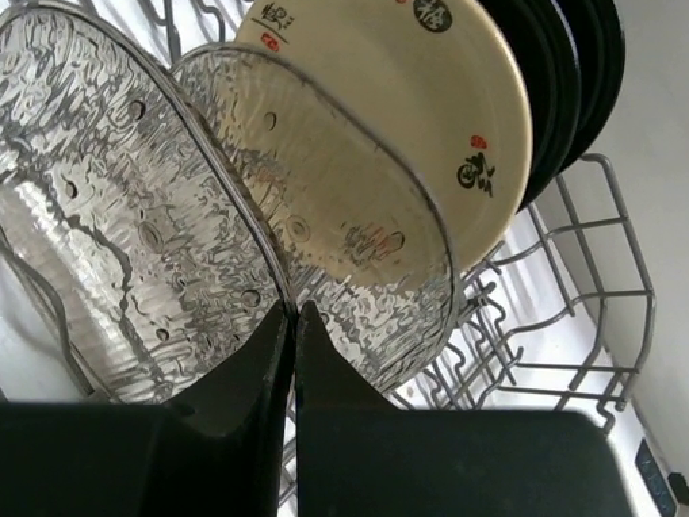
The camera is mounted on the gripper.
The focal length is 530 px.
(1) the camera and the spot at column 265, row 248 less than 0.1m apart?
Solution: no
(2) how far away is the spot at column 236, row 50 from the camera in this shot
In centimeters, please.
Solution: approx. 17.1cm
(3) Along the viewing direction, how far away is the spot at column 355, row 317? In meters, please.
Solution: approx. 0.197m
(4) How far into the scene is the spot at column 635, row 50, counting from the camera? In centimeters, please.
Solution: approx. 35.9cm
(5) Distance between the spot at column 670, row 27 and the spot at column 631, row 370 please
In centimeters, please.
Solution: approx. 31.6cm
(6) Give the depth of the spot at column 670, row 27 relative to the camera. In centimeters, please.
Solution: approx. 34.0cm
